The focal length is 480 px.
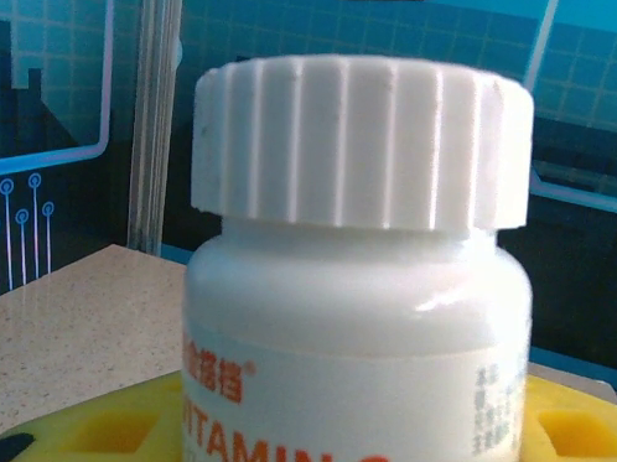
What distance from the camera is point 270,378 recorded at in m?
0.046

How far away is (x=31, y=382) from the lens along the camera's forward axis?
44.3cm

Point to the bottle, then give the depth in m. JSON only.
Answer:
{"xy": [354, 399], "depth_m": 0.044}

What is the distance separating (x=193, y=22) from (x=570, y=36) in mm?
490

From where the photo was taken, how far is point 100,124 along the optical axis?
0.642 m

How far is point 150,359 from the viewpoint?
19.51 inches

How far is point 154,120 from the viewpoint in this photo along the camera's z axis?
70.4cm

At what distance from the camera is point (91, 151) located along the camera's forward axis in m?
0.639

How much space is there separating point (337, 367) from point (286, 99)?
0.024 meters

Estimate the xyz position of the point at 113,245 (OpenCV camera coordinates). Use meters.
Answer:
(-0.288, 0.021, 0.730)

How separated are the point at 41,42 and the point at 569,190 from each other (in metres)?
0.636

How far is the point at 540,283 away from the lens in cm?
62.5

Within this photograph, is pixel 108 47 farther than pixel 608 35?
Yes

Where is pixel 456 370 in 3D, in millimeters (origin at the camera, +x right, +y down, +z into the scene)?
(14, 13, 46)

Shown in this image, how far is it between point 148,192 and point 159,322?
0.834 ft

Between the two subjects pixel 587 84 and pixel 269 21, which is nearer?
pixel 587 84

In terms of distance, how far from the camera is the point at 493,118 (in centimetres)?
4.4

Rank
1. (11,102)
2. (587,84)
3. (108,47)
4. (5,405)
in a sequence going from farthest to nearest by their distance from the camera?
(108,47), (587,84), (11,102), (5,405)
